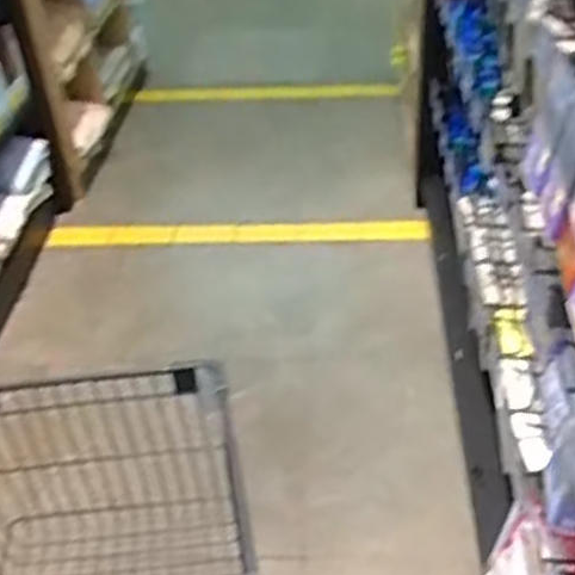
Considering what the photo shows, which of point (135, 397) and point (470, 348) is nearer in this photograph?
point (135, 397)

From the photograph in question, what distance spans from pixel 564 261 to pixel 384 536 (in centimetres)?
85.0

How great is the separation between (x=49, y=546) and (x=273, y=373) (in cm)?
108.0

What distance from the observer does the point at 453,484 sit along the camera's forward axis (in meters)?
1.718

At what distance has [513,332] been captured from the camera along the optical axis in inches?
63.49

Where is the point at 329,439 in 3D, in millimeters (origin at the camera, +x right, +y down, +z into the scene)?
(112, 401, 2055)

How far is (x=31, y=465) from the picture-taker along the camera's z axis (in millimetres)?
1104

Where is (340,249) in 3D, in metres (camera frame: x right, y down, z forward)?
(0.172, -0.114, 2.533)

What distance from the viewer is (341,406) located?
2.095 meters

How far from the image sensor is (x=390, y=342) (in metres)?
2.194

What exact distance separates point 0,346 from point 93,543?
4.546 ft

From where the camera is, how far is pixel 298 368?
86.42 inches

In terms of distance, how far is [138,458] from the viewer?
1.113 meters

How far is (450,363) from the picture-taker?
6.757ft

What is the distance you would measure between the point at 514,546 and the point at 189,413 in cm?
67.5

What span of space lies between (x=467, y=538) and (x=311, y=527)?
1.098 feet

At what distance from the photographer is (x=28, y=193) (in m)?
2.804

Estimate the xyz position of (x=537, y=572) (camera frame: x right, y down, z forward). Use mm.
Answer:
(373, 425, 1145)

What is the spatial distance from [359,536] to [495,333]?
1.715 ft
